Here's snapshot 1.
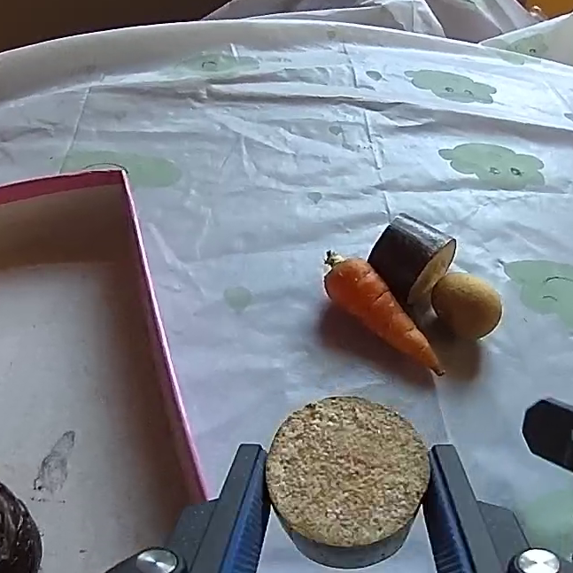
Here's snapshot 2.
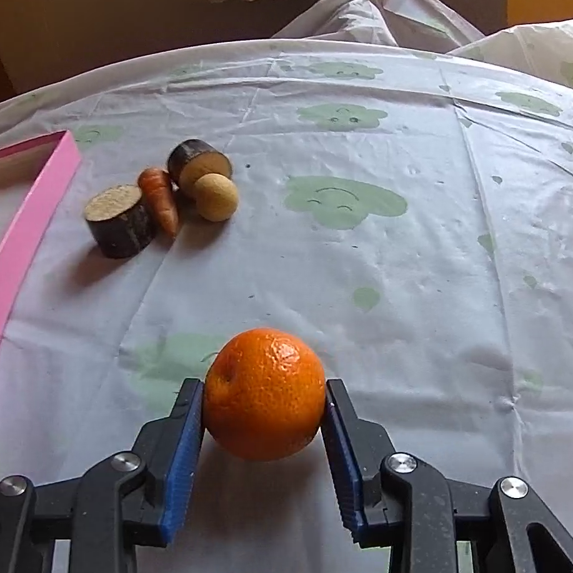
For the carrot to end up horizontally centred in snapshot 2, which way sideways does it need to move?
right
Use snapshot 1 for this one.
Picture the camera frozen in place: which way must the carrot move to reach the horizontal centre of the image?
left
